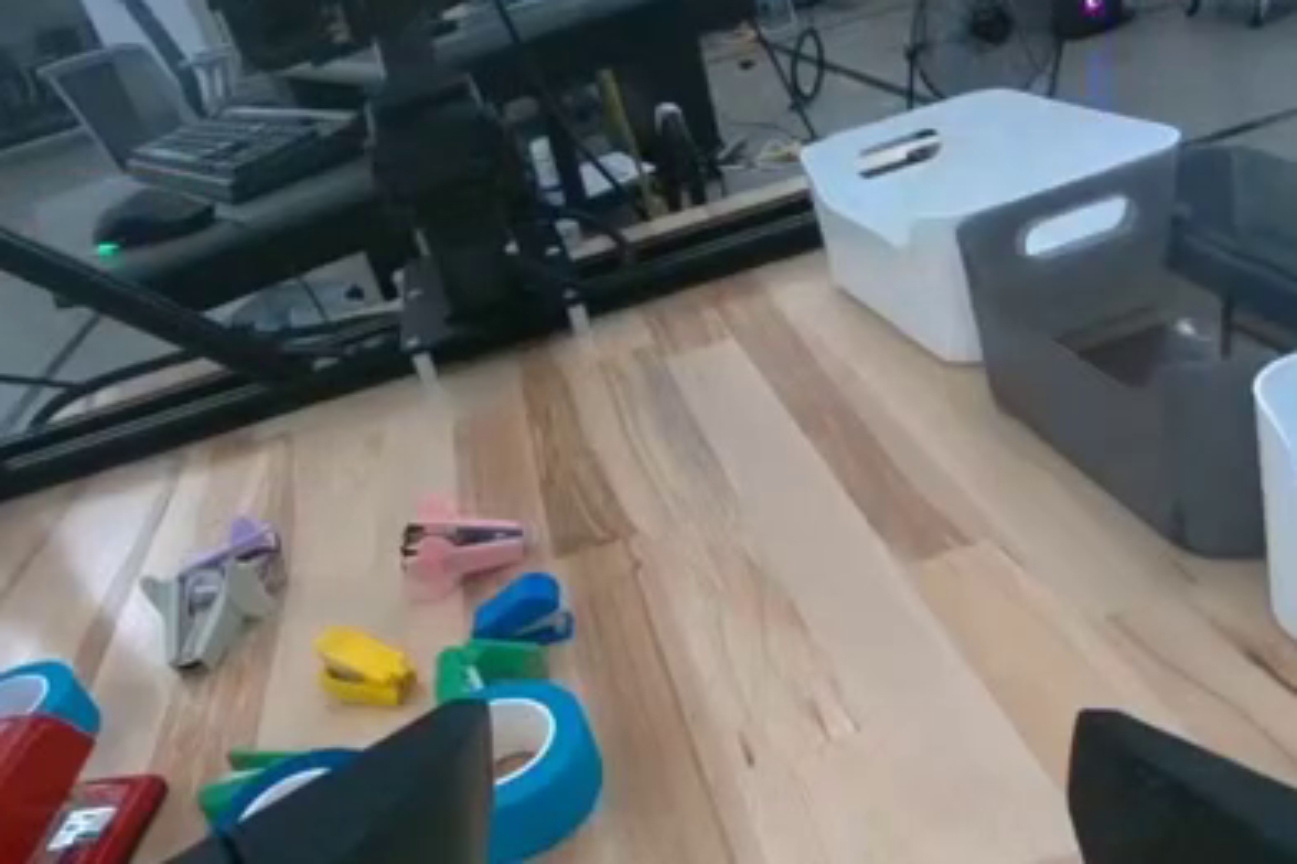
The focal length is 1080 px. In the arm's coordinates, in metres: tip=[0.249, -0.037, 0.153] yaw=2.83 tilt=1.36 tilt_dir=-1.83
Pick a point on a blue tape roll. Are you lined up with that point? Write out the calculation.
Blue tape roll: at (544, 796)
Where the gripper would land, going straight down: below the image
Gap right in the image ≈ -0.092 m
Gap up in the image ≈ 0.161 m
Image right, in the arm's axes = (cos(yaw), sin(yaw)) = (cos(2.83), sin(2.83)) = (-0.952, 0.307)
Image up, in the arm's axes = (-sin(yaw), cos(yaw)) = (-0.307, -0.952)
Move = gap right · image right + gap up · image up = -0.092 · (-0.952, 0.307) + 0.161 · (-0.307, -0.952) = (0.038, -0.182) m
New position = tip + move = (0.249, -0.037) + (0.038, -0.182) = (0.287, -0.219) m
Distance to move = √(0.038² + (-0.182)²) = 0.186 m
Lined up (within 0.02 m)? 0.186 ≥ 0.02, so no
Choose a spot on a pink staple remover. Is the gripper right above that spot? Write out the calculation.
Pink staple remover: at (458, 547)
Where the gripper would land, going straight down: below the image
Gap right in the image ≈ -0.154 m
Gap up in the image ≈ 0.336 m
Image right, in the arm's axes = (cos(yaw), sin(yaw)) = (cos(2.83), sin(2.83)) = (-0.952, 0.307)
Image up, in the arm's axes = (-sin(yaw), cos(yaw)) = (-0.307, -0.952)
Move = gap right · image right + gap up · image up = -0.154 · (-0.952, 0.307) + 0.336 · (-0.307, -0.952) = (0.043, -0.367) m
New position = tip + move = (0.249, -0.037) + (0.043, -0.367) = (0.292, -0.404) m
Distance to move = √(0.043² + (-0.367)²) = 0.370 m
Lined up (within 0.02 m)? 0.370 ≥ 0.02, so no
